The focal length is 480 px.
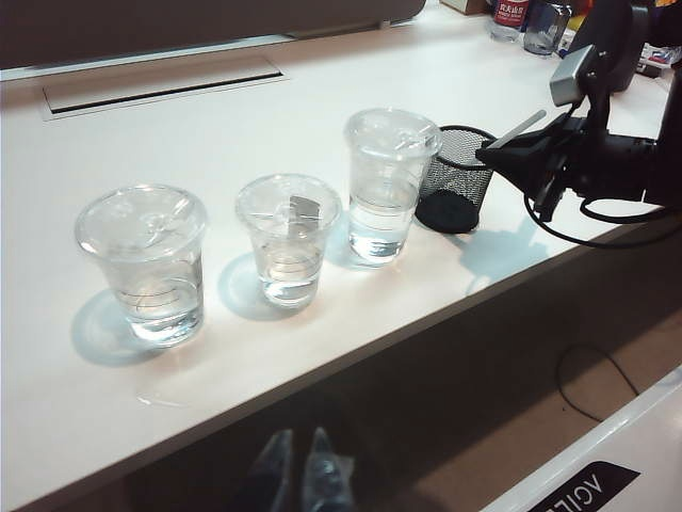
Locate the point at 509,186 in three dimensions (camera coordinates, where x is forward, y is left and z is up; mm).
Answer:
(683, -225, 100)

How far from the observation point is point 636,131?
2.758 feet

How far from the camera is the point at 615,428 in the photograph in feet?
1.33

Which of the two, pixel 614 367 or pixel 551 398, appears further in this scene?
pixel 614 367

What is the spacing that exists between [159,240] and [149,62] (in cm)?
62.7

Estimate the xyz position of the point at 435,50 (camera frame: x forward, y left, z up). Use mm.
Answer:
(1029, -180, 437)

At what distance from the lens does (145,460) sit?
380 millimetres

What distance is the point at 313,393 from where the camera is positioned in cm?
124.1

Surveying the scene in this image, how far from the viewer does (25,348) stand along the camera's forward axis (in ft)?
1.41

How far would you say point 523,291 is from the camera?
1575mm

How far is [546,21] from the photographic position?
1032mm

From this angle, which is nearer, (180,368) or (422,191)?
(180,368)

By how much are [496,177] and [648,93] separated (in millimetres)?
522

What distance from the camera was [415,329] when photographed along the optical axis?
495 millimetres

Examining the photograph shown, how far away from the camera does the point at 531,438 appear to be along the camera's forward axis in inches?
47.34

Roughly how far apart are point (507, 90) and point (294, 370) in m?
0.72

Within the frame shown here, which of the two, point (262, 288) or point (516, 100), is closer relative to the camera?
point (262, 288)

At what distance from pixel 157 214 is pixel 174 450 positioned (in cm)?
19.0

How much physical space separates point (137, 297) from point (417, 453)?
3.068 feet

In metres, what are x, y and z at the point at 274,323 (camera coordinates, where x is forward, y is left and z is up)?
(0.472, 0.074, -0.065)

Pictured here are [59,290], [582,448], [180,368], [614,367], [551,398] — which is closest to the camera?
[582,448]

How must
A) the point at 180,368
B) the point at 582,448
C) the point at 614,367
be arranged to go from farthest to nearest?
the point at 614,367 → the point at 180,368 → the point at 582,448

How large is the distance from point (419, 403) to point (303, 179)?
93.3cm
